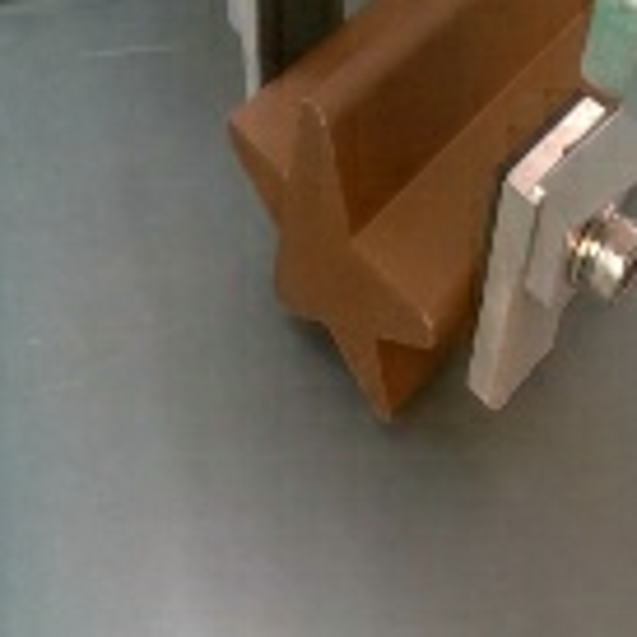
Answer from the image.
Checking: how far is point (555,346) from my camera right now in inches? Approximately 6 in
Check: point (281,527) nearer than 8 in to camera? Return a boolean. True
does point (550,67) sit further than 4 in away from the lens
Return a boolean. True
Let me know the depth of point (485,146). (in inches) Approximately 6 in
